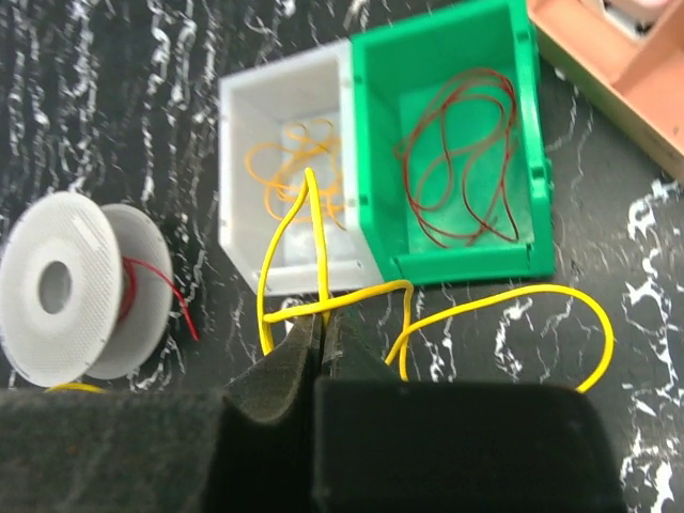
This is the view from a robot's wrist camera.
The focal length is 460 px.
The distance from the camera to pixel 447,90 comes out to 0.381 meters.
Pixel 534,129 has a depth from the camera of 0.276 meters.
The camera is separated from pixel 534,368 by 0.333 meters.
Behind pixel 661,403, at a greater camera distance, sits pixel 76,235, by 0.172 meters.
The 3D distance between pixel 534,129 and pixel 447,90 comes to 0.126 meters.
Between pixel 534,368 and pixel 454,57, the distance is 0.239 meters.
